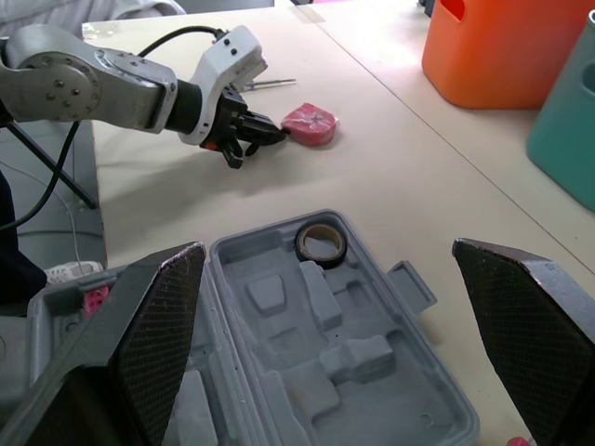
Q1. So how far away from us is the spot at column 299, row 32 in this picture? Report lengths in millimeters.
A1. The distance from the camera to the spot at column 299, row 32 is 638mm.

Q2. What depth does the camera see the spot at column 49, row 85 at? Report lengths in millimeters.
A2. In this image, the depth of the spot at column 49, row 85 is roughly 258mm.

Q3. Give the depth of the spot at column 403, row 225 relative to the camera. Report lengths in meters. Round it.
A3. Relative to the camera, the spot at column 403, row 225 sits at a depth of 0.34m.

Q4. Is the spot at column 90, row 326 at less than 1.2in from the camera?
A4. No

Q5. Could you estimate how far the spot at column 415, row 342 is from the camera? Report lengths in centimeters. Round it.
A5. The camera is separated from the spot at column 415, row 342 by 25cm.

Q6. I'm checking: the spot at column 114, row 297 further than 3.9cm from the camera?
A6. Yes

